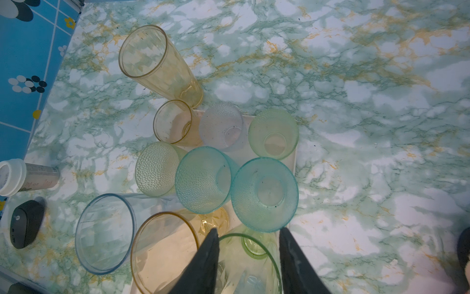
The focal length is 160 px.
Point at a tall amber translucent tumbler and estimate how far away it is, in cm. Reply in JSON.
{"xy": [147, 60], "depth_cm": 27.9}
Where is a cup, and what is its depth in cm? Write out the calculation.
Location: (273, 131)
Endpoints: (248, 129), (298, 138)
Span in pixels = √((298 − 248)² + (138 − 129)²) = 51 px
Actual span ≈ 7.2 cm
Distance = focal length × actual span ÷ span in pixels = 160 × 7.2 ÷ 51 = 22.6 cm
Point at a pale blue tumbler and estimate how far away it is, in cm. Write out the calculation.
Location: (265, 190)
Endpoints: (232, 184), (297, 205)
Span in pixels = √((297 − 232)² + (205 − 184)²) = 68 px
Actual span ≈ 7.8 cm
Distance = focal length × actual span ÷ span in pixels = 160 × 7.8 ÷ 68 = 18.4 cm
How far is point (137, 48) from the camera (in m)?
0.27
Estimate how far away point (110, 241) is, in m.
0.20
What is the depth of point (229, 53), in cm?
38.0
